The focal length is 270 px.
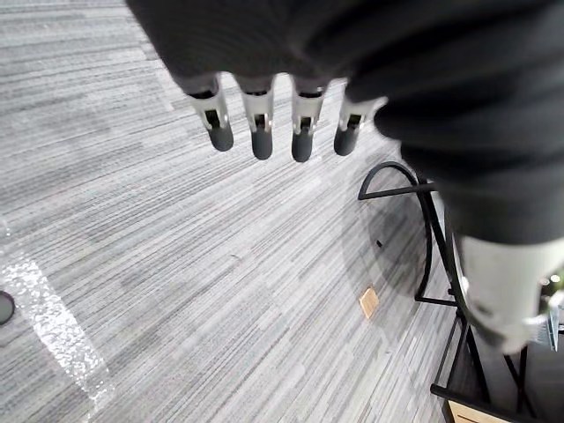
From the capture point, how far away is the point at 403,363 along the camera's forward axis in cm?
108.0

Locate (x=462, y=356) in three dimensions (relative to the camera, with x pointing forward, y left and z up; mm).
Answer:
(1412, -912, -721)

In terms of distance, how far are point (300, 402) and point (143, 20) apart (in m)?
0.86

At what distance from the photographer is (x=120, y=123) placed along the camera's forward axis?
0.53 metres

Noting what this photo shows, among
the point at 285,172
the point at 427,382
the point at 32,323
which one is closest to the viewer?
the point at 32,323

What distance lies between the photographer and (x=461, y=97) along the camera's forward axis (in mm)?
51

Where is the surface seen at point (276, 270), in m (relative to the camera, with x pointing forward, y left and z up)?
(0.735, 0.036, -0.141)

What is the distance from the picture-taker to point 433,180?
0.07 meters

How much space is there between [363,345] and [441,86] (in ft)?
3.35

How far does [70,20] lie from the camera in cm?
49.0

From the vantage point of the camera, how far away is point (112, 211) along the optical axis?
1.647 feet

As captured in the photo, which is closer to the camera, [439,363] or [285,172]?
[285,172]

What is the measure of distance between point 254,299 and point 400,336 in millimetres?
742

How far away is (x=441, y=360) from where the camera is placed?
4.318 feet

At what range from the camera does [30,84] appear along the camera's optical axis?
0.45 meters

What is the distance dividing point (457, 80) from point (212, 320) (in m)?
0.64

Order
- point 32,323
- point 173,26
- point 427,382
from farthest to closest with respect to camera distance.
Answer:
1. point 427,382
2. point 32,323
3. point 173,26

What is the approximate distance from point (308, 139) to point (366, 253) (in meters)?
0.92

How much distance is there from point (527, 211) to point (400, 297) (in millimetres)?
1207

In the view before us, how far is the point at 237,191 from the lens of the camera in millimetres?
681

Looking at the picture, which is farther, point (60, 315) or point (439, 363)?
point (439, 363)

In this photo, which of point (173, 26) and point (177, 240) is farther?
point (177, 240)

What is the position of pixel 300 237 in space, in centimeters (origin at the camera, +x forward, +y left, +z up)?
(81.1, -3.5, -5.4)
